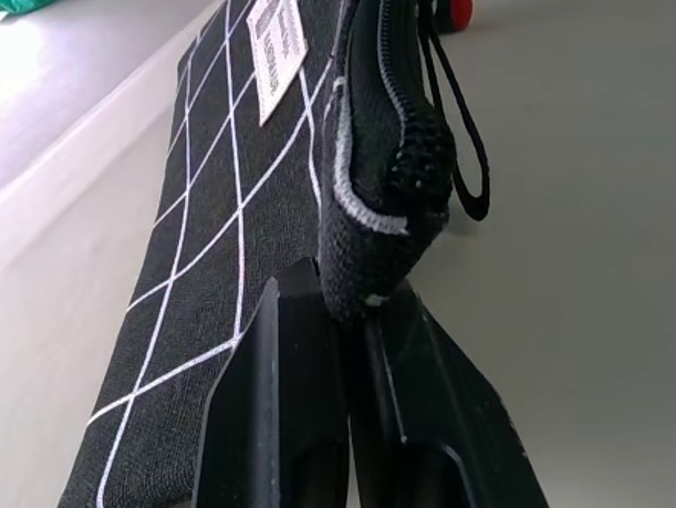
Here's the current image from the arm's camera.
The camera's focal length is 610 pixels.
Measured from the camera, is the spot at pixel (184, 158) farther than the spot at pixel (3, 432)?
Answer: Yes.
Does the spot at pixel (39, 231) sit beyond the 0.5 meters mark from the camera?
Answer: No.
Pick the nearer of the spot at pixel (100, 488) and the spot at pixel (136, 358).
Answer: The spot at pixel (100, 488).
Estimate depth: the spot at pixel (78, 68). (Unit: m)
Answer: 0.355 meters.
